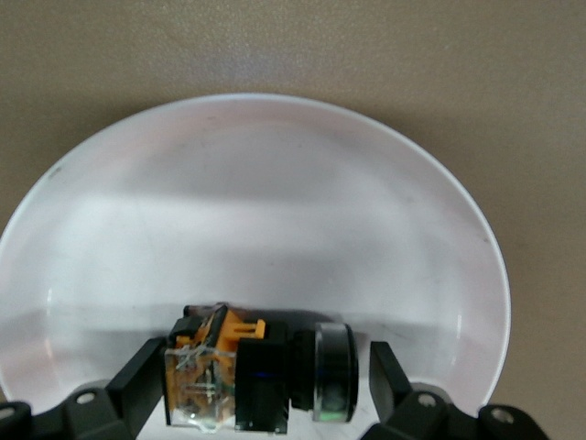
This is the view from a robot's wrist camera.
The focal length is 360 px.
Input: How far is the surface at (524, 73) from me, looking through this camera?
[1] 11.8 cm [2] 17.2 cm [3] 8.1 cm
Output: [1]
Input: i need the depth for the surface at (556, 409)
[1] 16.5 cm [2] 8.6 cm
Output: [1]
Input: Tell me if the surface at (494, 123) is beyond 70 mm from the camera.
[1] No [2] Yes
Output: [2]
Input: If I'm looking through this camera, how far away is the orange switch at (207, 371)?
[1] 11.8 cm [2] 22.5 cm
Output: [1]
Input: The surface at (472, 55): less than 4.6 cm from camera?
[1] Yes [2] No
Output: [2]
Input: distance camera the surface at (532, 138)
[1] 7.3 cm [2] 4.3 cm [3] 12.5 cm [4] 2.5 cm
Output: [3]
